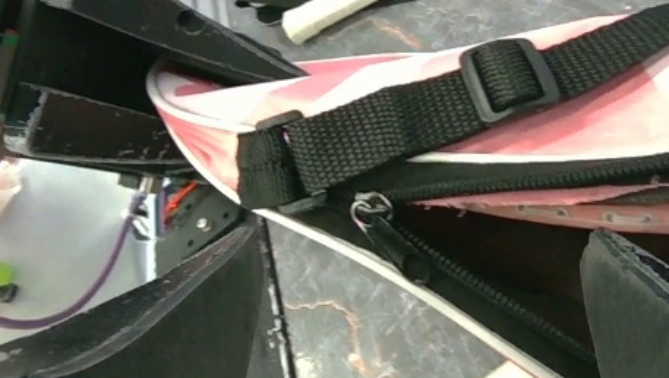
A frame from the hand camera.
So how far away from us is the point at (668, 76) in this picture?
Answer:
12.9 cm
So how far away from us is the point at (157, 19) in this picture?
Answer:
22.5 cm
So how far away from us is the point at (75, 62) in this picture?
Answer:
22.4 cm
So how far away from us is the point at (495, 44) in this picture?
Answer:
14.9 cm
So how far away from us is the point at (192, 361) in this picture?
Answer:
10.7 cm
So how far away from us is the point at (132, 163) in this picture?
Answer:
23.3 cm
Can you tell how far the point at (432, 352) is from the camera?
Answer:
34.3 cm
